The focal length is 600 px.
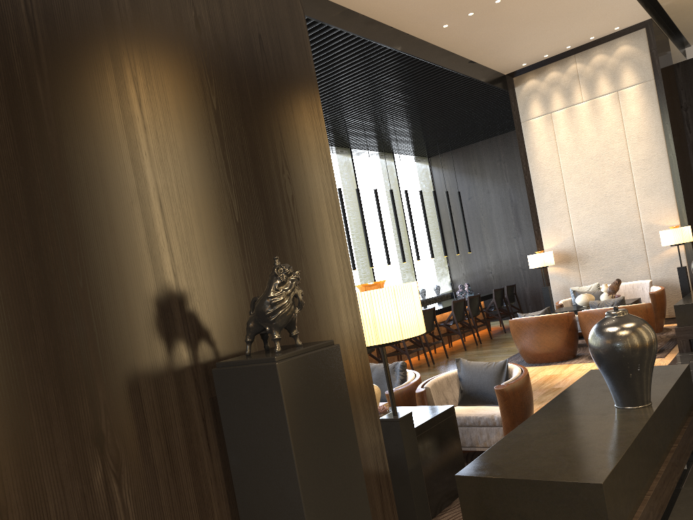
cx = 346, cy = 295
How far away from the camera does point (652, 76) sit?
8.24m

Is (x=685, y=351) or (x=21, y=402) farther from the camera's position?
(x=685, y=351)

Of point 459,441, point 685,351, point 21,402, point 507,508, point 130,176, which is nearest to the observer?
point 21,402

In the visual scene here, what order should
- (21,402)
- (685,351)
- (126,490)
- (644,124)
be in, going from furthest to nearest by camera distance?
1. (644,124)
2. (685,351)
3. (126,490)
4. (21,402)

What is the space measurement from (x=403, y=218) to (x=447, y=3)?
20.7 ft

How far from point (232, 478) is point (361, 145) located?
34.2 feet

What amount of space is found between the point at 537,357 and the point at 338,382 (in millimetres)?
6189

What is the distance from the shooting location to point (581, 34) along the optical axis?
8.25m

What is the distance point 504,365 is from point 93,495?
3311 mm

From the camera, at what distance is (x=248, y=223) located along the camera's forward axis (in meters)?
1.78

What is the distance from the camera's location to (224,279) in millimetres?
1682

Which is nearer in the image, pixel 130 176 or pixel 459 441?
pixel 130 176

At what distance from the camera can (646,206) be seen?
8474mm

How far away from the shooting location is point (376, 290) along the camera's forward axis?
2.26 m

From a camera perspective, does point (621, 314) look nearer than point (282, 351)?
No

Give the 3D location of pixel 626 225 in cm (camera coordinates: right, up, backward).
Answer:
(405, 101, -867)

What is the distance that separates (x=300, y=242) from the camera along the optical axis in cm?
195

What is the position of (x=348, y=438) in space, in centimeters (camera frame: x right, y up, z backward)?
(0, -37, -156)

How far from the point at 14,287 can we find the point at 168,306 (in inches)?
14.7

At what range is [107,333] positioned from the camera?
1387 mm

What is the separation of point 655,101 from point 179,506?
8.82 metres

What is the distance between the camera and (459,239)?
13.6 metres

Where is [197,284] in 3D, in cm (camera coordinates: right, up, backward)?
(-40, 3, -161)
